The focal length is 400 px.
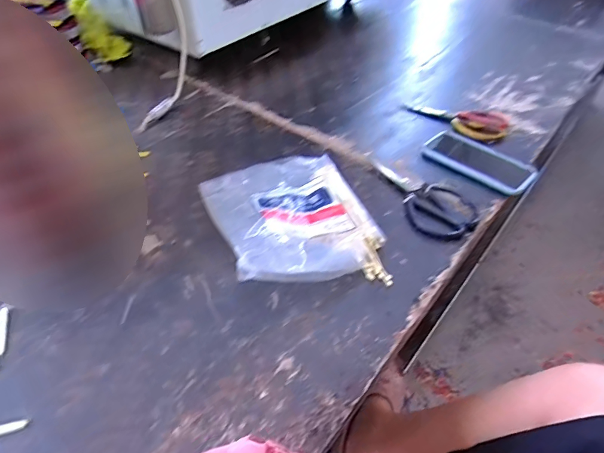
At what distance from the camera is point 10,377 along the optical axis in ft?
1.297

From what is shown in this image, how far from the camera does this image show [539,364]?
1019 millimetres

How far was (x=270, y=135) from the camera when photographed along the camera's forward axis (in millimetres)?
703

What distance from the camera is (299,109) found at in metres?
0.780

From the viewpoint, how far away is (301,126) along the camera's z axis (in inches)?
28.90

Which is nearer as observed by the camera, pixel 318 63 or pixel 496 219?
pixel 318 63

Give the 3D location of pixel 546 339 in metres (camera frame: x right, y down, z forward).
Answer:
(0.643, 0.297, 1.065)

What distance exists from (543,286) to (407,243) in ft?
2.812

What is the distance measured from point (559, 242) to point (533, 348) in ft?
1.410

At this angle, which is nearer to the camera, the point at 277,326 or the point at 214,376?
the point at 214,376

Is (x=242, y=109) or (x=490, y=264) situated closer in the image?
(x=242, y=109)

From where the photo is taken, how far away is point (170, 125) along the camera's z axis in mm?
727

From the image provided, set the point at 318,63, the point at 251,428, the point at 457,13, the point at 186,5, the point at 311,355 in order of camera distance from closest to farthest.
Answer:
the point at 251,428, the point at 311,355, the point at 186,5, the point at 318,63, the point at 457,13

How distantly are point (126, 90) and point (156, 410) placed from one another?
670mm

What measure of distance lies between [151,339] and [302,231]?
8.36 inches

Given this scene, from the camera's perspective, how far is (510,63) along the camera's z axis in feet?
3.561

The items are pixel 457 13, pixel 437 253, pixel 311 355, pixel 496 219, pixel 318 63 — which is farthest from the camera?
pixel 457 13

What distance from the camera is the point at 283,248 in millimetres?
467

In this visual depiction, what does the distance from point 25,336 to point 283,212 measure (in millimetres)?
319

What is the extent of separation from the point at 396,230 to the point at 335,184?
0.120m

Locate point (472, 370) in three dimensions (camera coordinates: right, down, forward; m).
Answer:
(0.420, 0.356, 0.998)

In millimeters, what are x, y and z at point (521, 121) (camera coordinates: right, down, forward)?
(423, -203, 779)

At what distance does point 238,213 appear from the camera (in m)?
0.534
